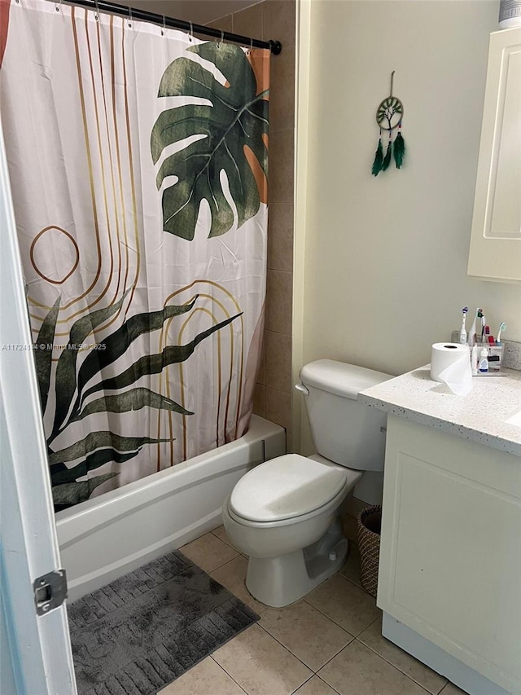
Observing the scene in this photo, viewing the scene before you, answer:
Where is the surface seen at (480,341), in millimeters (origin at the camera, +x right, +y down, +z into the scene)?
(687, -18, 1625)

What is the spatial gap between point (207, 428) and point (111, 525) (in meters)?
0.54

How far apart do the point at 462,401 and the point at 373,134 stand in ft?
3.35

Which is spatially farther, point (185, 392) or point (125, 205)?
point (185, 392)

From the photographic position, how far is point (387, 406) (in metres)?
1.40

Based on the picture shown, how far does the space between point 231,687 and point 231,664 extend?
2.9 inches

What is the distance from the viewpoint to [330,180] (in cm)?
204

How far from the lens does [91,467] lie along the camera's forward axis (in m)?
1.90

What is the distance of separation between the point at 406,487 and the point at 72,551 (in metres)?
1.15

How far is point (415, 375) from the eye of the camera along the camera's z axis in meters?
1.63

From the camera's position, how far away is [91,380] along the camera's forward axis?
1799 mm

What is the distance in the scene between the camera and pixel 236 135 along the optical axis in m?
1.97

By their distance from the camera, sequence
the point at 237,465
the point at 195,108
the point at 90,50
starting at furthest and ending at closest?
the point at 237,465 → the point at 195,108 → the point at 90,50

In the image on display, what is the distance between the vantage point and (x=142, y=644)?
1657 millimetres

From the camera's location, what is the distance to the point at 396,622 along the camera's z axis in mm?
1614

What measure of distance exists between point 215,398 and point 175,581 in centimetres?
71

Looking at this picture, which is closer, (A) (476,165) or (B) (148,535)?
(A) (476,165)

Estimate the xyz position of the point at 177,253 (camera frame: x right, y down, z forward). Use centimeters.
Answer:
(-30, -34, 190)

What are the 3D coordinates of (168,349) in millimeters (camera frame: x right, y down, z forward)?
(-349, 6, 1969)

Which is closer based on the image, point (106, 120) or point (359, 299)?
point (106, 120)

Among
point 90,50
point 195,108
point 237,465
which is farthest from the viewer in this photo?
point 237,465

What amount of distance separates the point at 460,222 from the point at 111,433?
55.6 inches

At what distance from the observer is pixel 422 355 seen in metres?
1.87
